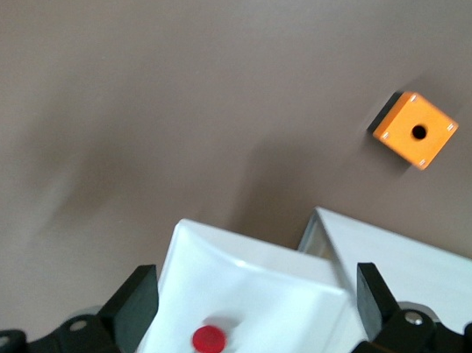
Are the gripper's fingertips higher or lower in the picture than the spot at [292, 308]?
In the picture, the gripper's fingertips appear higher than the spot at [292, 308].

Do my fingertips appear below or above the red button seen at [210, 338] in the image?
The fingertips appear above the red button seen at [210, 338] in the image.

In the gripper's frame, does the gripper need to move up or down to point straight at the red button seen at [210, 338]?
Go down.

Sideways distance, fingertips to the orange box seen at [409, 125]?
It comes to 18.2 centimetres right.

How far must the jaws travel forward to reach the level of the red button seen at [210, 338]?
18.7 centimetres forward.

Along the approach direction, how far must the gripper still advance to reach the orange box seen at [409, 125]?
28.3 centimetres ahead.

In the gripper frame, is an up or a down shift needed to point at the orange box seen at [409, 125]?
The gripper should go up.

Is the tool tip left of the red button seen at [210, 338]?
no

